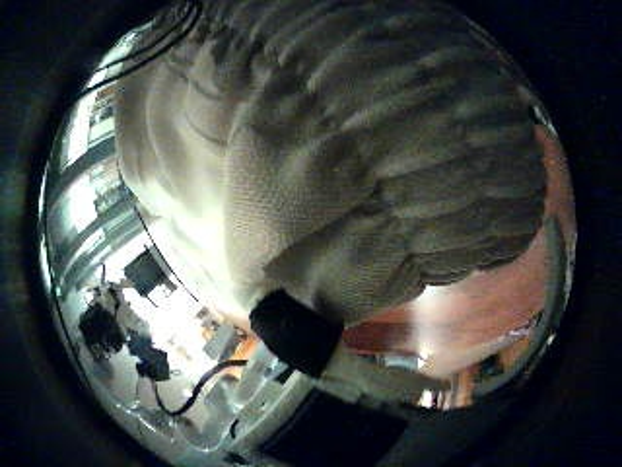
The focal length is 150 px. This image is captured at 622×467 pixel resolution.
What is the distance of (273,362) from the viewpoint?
401mm
